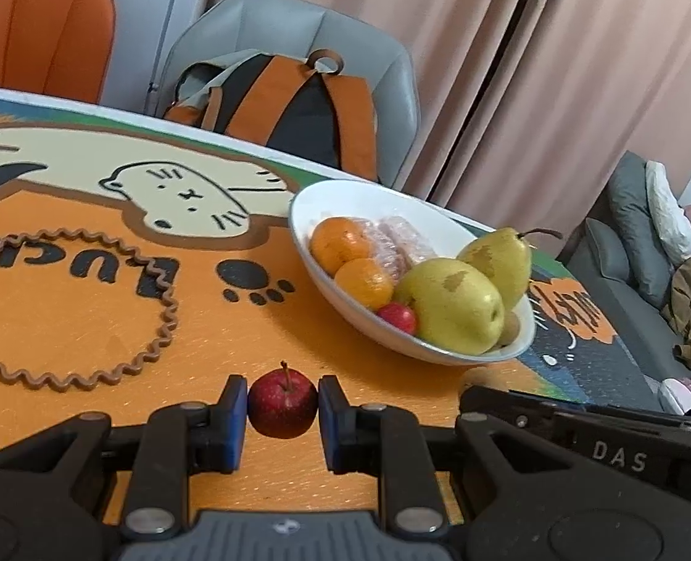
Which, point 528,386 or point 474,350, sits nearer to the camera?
point 474,350

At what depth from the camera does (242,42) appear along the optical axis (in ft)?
2.465

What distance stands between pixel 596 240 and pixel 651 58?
889 mm

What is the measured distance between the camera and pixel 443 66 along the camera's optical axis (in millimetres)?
1463

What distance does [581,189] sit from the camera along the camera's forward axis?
1.883 metres

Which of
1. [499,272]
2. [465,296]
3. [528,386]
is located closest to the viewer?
[465,296]

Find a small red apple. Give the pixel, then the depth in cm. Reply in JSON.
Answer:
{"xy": [282, 403], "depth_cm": 12.8}

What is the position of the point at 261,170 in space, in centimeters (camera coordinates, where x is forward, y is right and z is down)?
(44.3, -8.2, -11.0)

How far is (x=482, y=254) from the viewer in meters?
0.321

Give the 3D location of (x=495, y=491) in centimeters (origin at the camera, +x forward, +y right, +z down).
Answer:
(6.9, 2.6, 3.5)

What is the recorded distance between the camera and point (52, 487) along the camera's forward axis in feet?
0.187

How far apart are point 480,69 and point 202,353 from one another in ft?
5.104

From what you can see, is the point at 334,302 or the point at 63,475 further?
the point at 334,302

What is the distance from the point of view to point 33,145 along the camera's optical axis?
319mm

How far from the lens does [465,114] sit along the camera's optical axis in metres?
1.553

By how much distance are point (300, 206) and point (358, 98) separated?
496 mm

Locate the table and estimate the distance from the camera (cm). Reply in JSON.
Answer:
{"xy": [55, 323], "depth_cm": 20.4}

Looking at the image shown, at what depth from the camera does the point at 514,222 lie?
1.926 m
